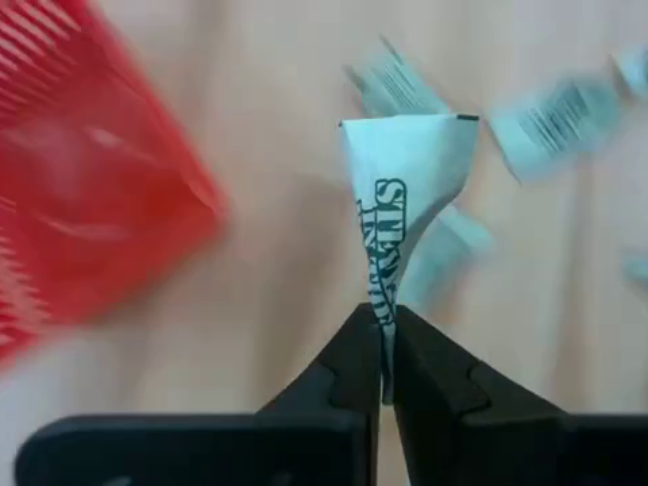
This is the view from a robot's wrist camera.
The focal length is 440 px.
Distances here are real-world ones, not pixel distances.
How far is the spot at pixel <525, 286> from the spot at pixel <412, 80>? around 11.0cm
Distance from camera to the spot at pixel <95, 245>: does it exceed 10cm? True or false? true
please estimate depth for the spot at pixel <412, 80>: around 20.6cm
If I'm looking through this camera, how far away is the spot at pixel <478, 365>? around 7.2cm
